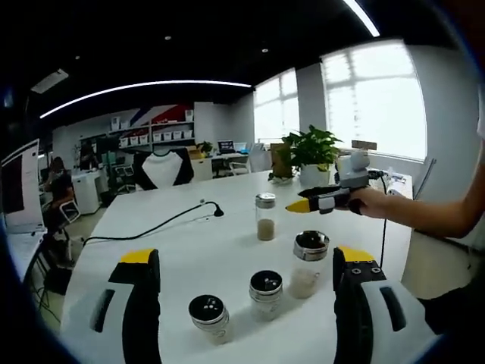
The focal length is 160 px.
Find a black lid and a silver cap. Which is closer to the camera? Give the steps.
Black lid: pixel (266, 292), depth ≈ 16.2 cm
Silver cap: pixel (265, 201), depth ≈ 39.2 cm
Depths: 16.2 < 39.2
Closer: black lid
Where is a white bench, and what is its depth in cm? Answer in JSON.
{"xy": [227, 250], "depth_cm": 37.6}
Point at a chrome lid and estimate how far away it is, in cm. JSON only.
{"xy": [311, 243], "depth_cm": 20.4}
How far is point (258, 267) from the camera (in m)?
0.315
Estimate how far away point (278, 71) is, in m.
2.967
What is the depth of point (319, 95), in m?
2.306
